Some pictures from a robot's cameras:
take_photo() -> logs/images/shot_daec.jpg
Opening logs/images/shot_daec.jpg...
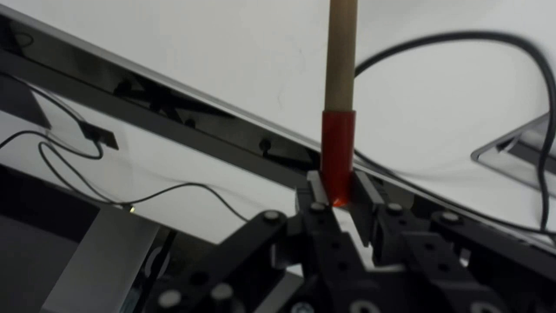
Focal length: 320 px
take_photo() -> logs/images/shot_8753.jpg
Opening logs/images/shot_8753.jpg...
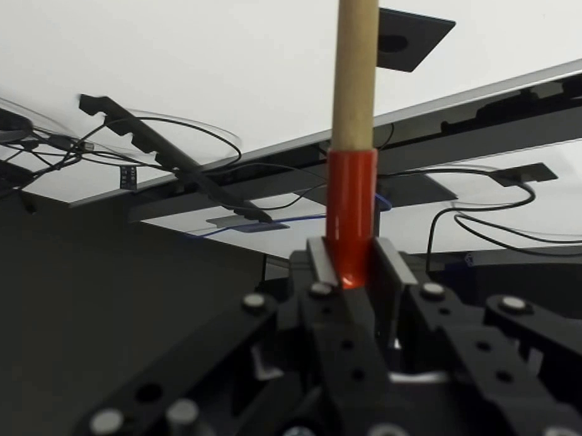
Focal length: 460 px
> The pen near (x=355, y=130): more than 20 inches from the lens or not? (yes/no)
No
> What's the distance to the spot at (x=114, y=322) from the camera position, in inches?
About 48.2 inches
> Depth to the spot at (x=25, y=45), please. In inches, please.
About 18.1 inches
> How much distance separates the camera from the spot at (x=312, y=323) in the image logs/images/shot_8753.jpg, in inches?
About 4.5 inches
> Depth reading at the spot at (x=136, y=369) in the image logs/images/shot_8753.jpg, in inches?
About 49.9 inches
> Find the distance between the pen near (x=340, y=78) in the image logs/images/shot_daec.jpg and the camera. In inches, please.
About 6.5 inches
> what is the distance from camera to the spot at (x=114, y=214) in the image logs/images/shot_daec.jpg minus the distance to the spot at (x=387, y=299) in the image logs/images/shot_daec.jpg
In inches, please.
About 43.3 inches
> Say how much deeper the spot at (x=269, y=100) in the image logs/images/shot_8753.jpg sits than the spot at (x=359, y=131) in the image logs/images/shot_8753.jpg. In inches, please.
About 15.2 inches
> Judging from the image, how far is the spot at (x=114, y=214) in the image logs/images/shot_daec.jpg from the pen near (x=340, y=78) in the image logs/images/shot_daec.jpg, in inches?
About 48.1 inches
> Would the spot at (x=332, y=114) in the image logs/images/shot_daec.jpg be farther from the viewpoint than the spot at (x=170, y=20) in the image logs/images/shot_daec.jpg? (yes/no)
No
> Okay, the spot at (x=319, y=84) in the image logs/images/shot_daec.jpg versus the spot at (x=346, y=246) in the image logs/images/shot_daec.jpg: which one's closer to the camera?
The spot at (x=346, y=246) in the image logs/images/shot_daec.jpg
